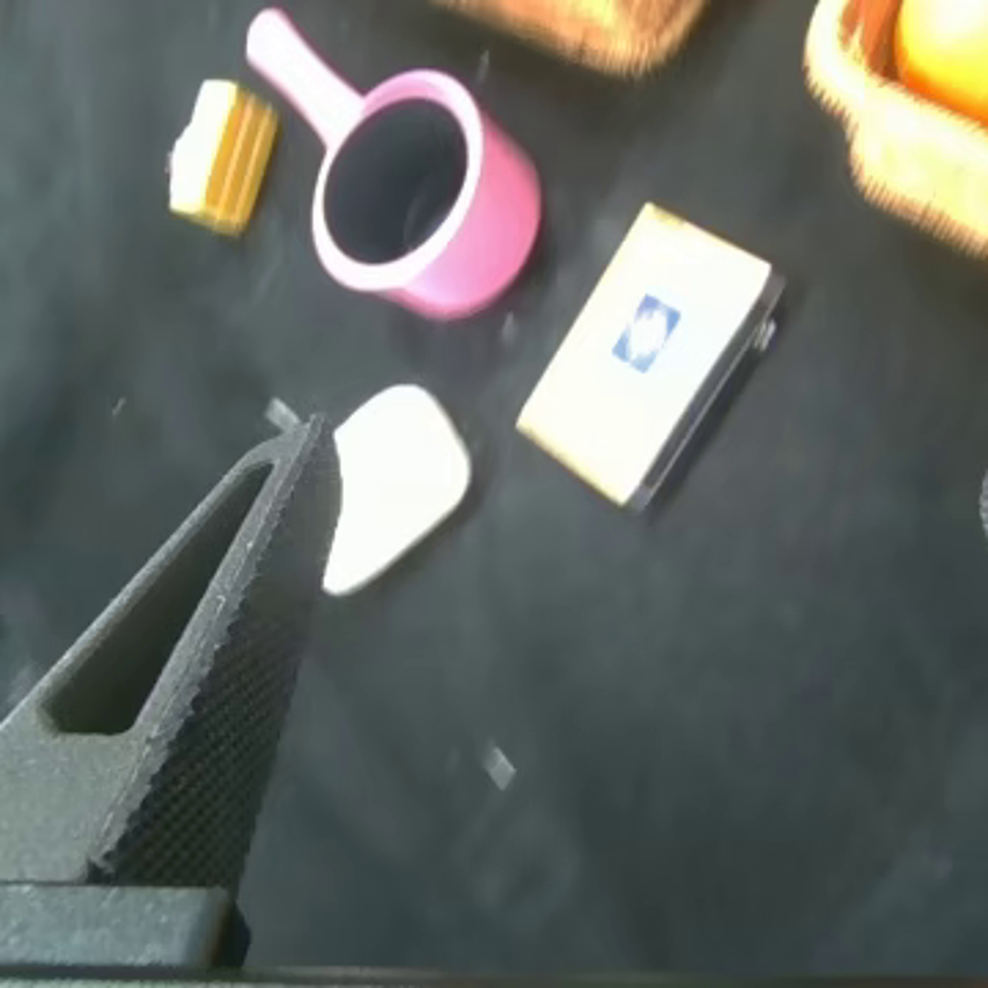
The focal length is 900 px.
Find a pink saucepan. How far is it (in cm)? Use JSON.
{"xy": [426, 193], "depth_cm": 42.5}
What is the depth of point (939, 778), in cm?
28.8
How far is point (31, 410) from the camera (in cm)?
56.1
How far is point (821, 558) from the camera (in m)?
0.32
